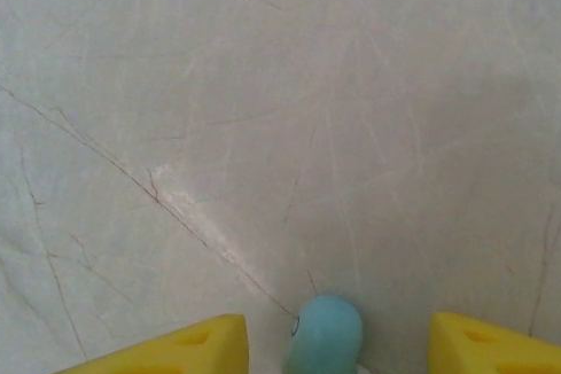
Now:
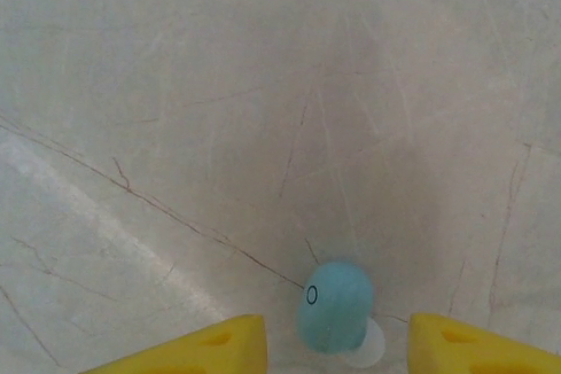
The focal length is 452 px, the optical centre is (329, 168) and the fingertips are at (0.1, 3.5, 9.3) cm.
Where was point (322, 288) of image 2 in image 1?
[306, 319]
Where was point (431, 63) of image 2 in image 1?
[445, 88]
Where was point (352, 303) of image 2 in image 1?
[335, 340]
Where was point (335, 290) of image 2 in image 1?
[318, 323]
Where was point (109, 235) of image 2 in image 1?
[137, 241]
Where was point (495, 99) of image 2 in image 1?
[521, 130]
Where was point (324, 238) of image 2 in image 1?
[325, 270]
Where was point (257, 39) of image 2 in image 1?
[273, 65]
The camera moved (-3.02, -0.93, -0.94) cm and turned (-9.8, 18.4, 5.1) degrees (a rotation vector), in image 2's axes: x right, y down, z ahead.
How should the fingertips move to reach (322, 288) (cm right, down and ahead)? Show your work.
Same point in image 1: (306, 319)
Lens distortion: small
Without the rotation = (306, 319) rotated by (9.8, -18.4, -5.1) degrees = (168, 251)
Parallax in x = 168 - 322 = -154 px
Pixels from centre = 168 - 329 = -161 px
Depth = (focal length * move right - pixels from centre * move ahead) / parallax = (452 * (-3.02) - (-161) * (-0.94)) / (-154) = (-1365.04 - 151.34) / (-154) = -1516.38 / (-154) = 9.8 cm
Right of the camera = (x - centre x) * depth / focal length = (322 - 329) * 9.8 / 452 = -0.2 cm
Down from the camera = (y - centre y) * depth / focal length = (288 - 168) * 9.8 / 452 = 2.6 cm
Offset = (right, down, depth) - fingertips = (-0.2, 2.6, 9.8) - (0.1, 3.5, 9.3) = (-0.3, -0.9, 0.5) cm
Between the fingers? maybe
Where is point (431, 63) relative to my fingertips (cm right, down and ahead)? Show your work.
Same point in image 1: (445, 88)
Lens distortion: small
Without the rotation = (445, 88) rotated by (9.8, -18.4, -5.1) degrees = (288, 4)
Parallax in x = 288 - 431 = -143 px
Pixels from centre = 288 - 329 = -41 px
Depth = (focal length * move right - pixels from centre * move ahead) / parallax = (452 * (-3.02) - (-41) * (-0.94)) / (-143) = (-1365.04 - 38.54) / (-143) = -1403.58 / (-143) = 9.8 cm
Right of the camera = (x - centre x) * depth / focal length = (431 - 329) * 9.8 / 452 = 2.2 cm
Down from the camera = (y - centre y) * depth / focal length = (63 - 168) * 9.8 / 452 = -2.3 cm
Offset = (right, down, depth) - fingertips = (2.2, -2.3, 9.8) - (0.1, 3.5, 9.3) = (2.1, -5.8, 0.5) cm
Between the fingers? no
